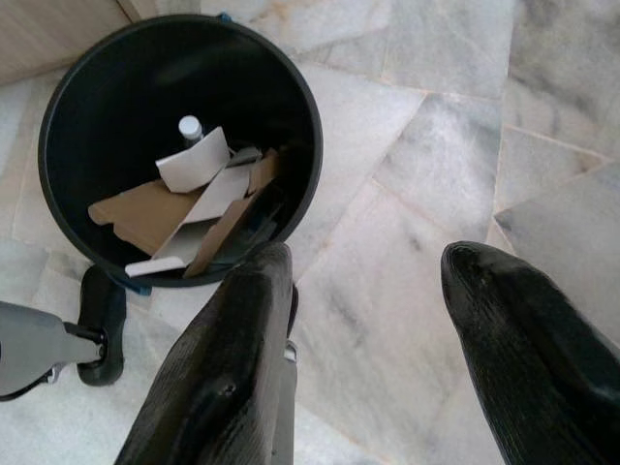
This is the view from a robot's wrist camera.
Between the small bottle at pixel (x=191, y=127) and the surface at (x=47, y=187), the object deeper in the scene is the small bottle at pixel (x=191, y=127).
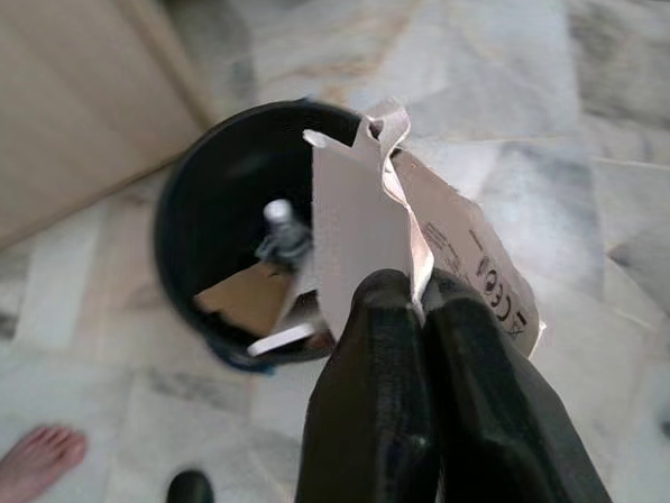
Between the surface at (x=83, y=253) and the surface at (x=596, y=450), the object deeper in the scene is the surface at (x=83, y=253).
